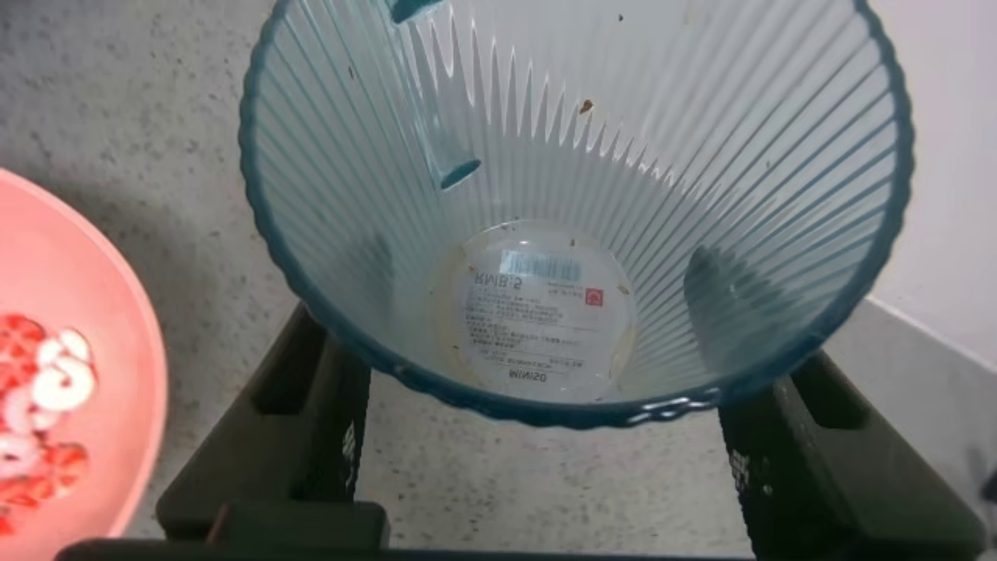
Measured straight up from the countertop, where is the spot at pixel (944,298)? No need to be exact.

It's 47 mm up.

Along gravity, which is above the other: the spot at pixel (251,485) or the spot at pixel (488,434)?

It's the spot at pixel (251,485).

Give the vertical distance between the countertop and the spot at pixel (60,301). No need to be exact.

Its height is 38 mm.

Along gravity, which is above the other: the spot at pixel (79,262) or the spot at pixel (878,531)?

The spot at pixel (878,531) is higher.

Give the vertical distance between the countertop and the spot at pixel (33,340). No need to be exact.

Its height is 23 mm.

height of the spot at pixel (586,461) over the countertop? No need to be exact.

It's 0 mm up.

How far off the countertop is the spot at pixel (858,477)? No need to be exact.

It's 197 mm up.

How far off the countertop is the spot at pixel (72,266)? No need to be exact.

Its height is 57 mm.

